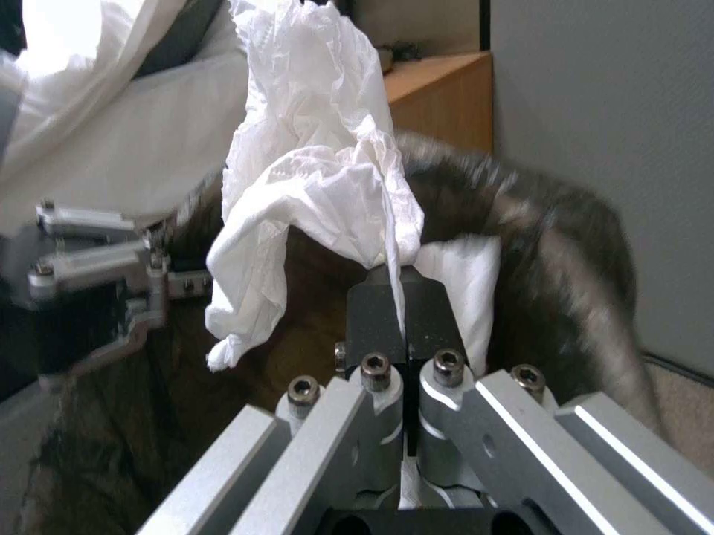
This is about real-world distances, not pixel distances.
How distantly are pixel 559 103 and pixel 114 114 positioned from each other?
761mm

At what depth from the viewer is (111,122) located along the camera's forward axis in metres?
0.604

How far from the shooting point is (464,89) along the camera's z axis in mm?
623

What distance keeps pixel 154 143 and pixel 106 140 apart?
86 mm

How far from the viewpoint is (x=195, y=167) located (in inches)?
29.16

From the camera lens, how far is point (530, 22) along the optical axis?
0.608m

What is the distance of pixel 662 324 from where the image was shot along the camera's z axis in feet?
2.066

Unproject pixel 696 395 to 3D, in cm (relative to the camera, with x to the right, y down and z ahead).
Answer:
(55.2, 15.7, 58.5)

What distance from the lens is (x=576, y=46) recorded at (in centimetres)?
57.6

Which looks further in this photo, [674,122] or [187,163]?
[187,163]

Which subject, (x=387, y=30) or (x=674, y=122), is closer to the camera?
(x=674, y=122)

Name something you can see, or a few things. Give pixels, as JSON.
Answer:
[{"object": "tissue", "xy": [320, 186]}]

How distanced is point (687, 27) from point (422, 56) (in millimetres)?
442

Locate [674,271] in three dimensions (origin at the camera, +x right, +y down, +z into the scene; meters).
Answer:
(0.518, 0.005, 0.587)

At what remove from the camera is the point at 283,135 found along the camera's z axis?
15.8 centimetres

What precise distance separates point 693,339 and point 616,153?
0.885 feet

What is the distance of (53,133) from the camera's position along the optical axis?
514 mm
